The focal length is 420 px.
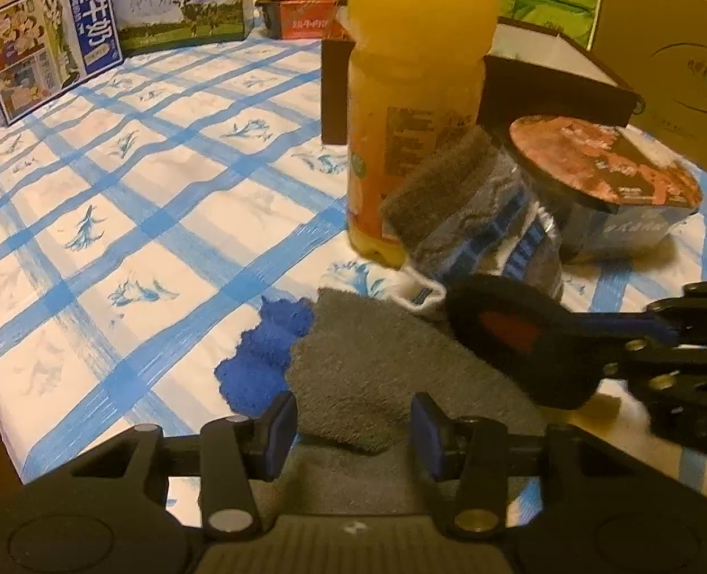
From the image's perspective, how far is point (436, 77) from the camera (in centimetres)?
20.8

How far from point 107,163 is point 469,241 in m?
0.41

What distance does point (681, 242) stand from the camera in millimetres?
358

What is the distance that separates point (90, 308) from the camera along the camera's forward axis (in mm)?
272

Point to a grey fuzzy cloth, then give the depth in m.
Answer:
[383,359], 0.200 m

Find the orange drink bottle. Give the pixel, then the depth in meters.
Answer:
(416,83), 0.211 meters

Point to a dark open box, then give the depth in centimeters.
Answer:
(551, 77), 34.2 centimeters

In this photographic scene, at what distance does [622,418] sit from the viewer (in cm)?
22.8

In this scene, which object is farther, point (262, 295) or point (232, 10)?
point (232, 10)

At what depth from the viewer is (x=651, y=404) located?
3.99 inches

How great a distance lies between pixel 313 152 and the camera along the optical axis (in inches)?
16.28

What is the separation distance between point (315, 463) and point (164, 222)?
0.25 m

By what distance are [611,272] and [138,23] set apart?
0.90 metres

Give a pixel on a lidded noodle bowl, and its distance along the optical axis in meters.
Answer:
(608,173), 0.270 meters

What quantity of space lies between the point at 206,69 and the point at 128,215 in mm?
389

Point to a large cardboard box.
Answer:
(703, 55)

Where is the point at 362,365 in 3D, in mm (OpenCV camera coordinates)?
(4, 37, 199)

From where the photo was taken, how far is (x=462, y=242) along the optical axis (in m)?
0.22

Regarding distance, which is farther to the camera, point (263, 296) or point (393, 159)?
point (263, 296)

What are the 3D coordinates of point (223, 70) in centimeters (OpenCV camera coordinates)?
(-20.8, -34.8, 58.6)

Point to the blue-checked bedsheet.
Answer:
[101,212]

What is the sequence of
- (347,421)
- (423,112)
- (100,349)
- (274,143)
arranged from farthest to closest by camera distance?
(274,143) → (100,349) → (423,112) → (347,421)

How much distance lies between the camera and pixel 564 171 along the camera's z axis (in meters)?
0.27
